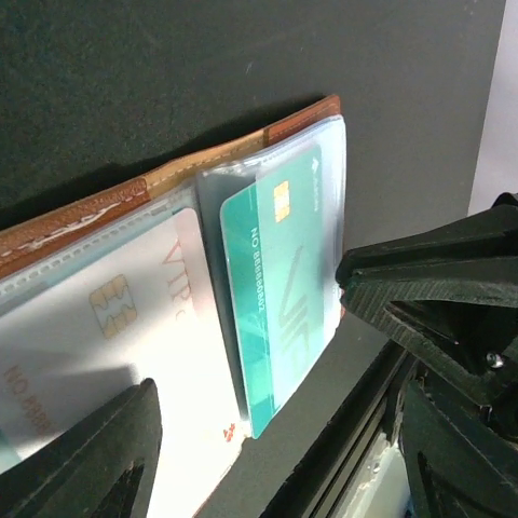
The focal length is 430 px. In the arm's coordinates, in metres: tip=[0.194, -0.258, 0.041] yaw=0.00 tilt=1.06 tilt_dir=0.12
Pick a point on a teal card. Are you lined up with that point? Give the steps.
Teal card: at (272, 226)
Where the gripper would land if lowered straight down: (185, 371)
Error right in the picture ≈ 0.033 m
Error up in the picture ≈ 0.032 m
Picture right, in the arm's axes = (cos(yaw), sin(yaw)) = (cos(0.00), sin(0.00)) = (1.000, 0.000)
Picture up, in the arm's axes = (-sin(yaw), cos(yaw)) = (0.000, 1.000)
Move = error right × picture right + error up × picture up = 0.033 × (1.000, 0.000) + 0.032 × (0.000, 1.000) = (0.033, 0.032) m
Target = tip + move = (0.194, -0.258) + (0.033, 0.032) = (0.227, -0.226) m
Length of the move = √(0.033² + 0.032²) = 0.046 m
Lined up (within 0.02 m)? 0.046 ≥ 0.02, so no
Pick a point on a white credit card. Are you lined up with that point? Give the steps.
White credit card: at (133, 317)
Where the gripper would land if lowered straight down: (185, 371)
Error right in the picture ≈ -0.014 m
Error up in the picture ≈ 0.021 m
Picture right, in the arm's axes = (cos(yaw), sin(yaw)) = (cos(0.00), sin(0.00)) = (1.000, 0.000)
Picture up, in the arm's axes = (-sin(yaw), cos(yaw)) = (0.000, 1.000)
Move = error right × picture right + error up × picture up = -0.014 × (1.000, 0.000) + 0.021 × (0.000, 1.000) = (-0.014, 0.021) m
Target = tip + move = (0.194, -0.258) + (-0.014, 0.021) = (0.180, -0.237) m
Length of the move = √((-0.014)² + 0.021²) = 0.025 m
Lined up (within 0.02 m)? 0.025 ≥ 0.02, so no
